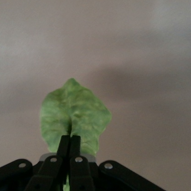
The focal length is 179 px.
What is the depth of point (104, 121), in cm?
18.5
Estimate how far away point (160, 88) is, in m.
0.377
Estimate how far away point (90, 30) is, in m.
0.352
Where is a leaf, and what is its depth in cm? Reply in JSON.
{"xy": [75, 119], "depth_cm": 17.6}
